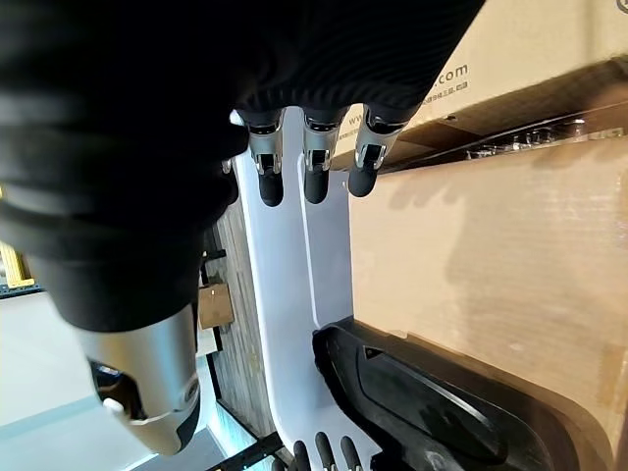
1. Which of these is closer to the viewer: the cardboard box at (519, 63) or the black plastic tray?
The cardboard box
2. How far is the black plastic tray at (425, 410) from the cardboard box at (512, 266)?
Roughly 16.6cm
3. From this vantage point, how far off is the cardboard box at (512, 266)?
Roughly 23.7cm
